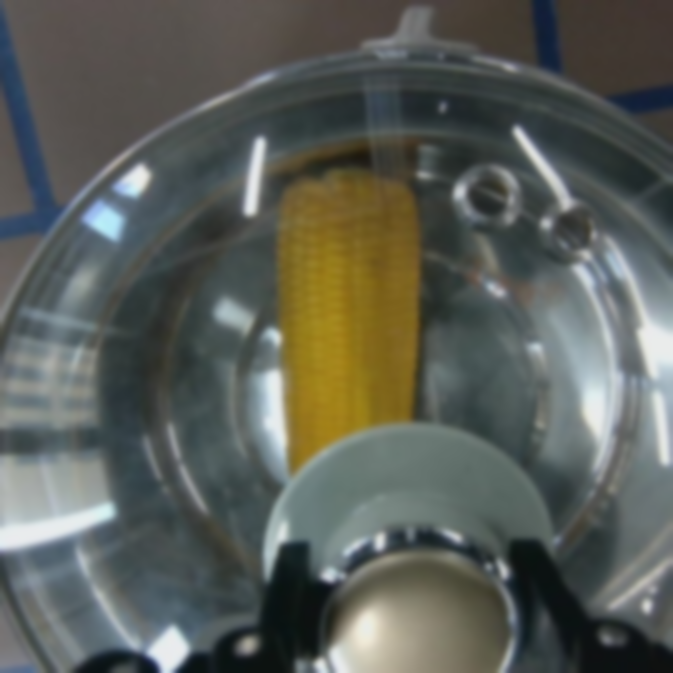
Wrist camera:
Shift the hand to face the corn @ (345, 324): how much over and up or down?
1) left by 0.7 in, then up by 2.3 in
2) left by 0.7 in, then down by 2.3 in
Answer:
1
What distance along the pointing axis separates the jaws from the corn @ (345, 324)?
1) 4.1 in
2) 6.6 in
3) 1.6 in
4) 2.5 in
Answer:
4
